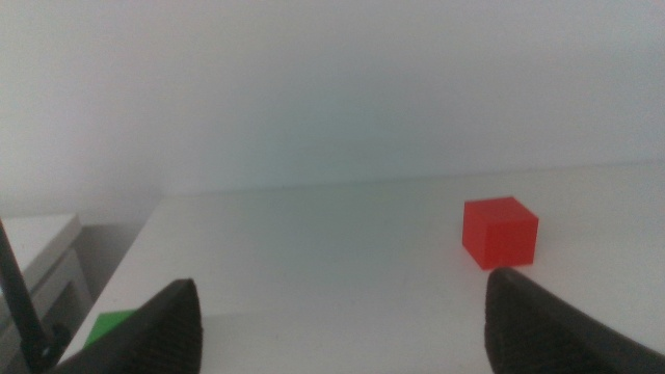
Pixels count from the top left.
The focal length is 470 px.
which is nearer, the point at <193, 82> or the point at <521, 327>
The point at <521, 327>.

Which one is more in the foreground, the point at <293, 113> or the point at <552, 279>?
The point at <552, 279>.

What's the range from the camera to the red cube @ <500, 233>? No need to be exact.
About 439 mm.

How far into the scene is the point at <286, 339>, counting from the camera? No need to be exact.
About 386 mm.

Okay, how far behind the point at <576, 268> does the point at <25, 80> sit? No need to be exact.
About 145 mm.

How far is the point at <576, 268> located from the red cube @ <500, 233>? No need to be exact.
About 85 mm.

